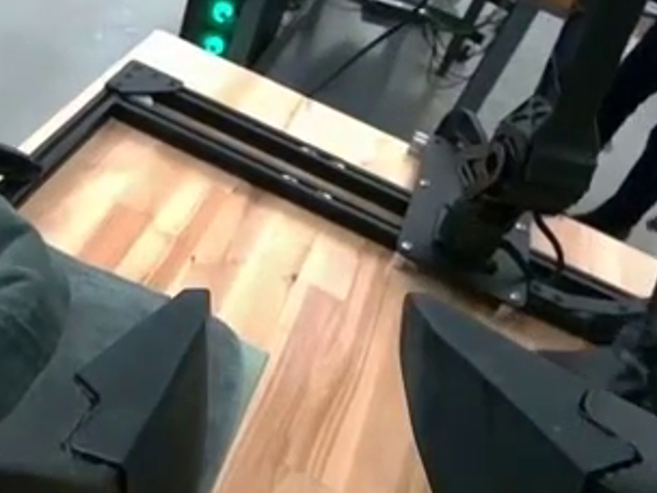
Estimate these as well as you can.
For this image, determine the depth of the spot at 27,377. The picture puts the spot at 27,377 at a depth of 9.8 inches.
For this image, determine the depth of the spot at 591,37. The picture puts the spot at 591,37 at a depth of 21.6 inches.
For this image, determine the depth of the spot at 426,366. The picture puts the spot at 426,366 at a depth of 3.8 inches.
